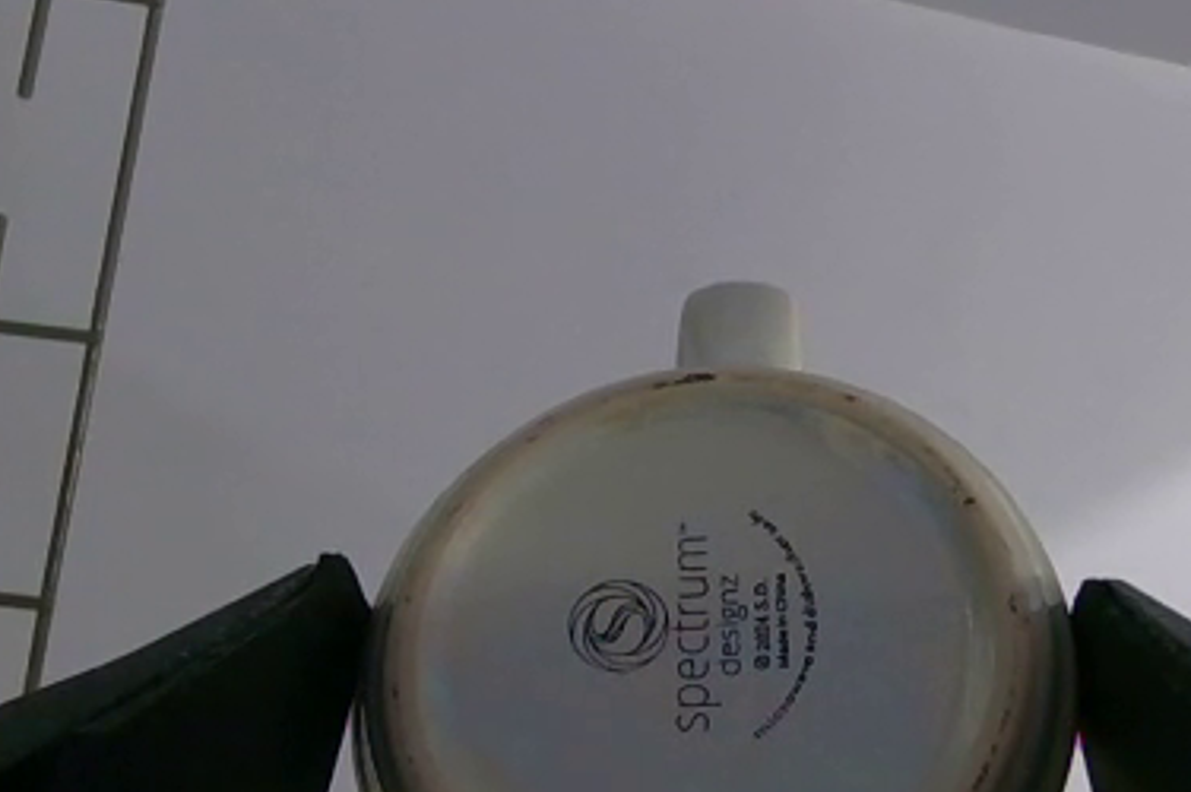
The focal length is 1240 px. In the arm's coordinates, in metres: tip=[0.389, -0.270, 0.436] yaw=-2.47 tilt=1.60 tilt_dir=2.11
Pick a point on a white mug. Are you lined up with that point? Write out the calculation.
White mug: pixel (717, 711)
Where the gripper would land if lowered vertically: (519, 574)
Gap right in the image ~ 0.009 m
Gap up in the image ~ 0.018 m, ignoring height (the point only appears below the landing spot because of the viewpoint)
Image right, in the arm's axes = (cos(yaw), sin(yaw)) = (cos(-2.47), sin(-2.47)) = (-0.783, -0.622)
Image up, in the arm's axes = (-sin(yaw), cos(yaw)) = (0.622, -0.783)
Move = gap right * image right + gap up * image up = 0.009 * (-0.783, -0.622) + 0.018 * (0.622, -0.783) = (0.004, -0.020) m
Target = tip + move = (0.389, -0.270) + (0.004, -0.020) = (0.393, -0.290) m
Length of the move = sqrt(0.004**2 + (-0.020)**2) = 0.02040 m
Lined up (within 0.02 m)? 0.02040 >= 0.02, so no
